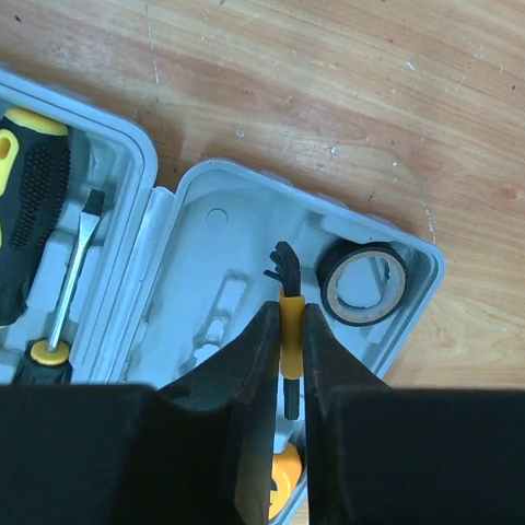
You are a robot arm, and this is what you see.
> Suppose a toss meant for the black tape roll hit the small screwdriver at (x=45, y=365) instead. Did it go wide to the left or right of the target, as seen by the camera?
left
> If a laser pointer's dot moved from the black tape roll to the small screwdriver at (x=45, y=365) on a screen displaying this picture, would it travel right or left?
left
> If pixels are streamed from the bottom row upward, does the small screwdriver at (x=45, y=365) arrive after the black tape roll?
no
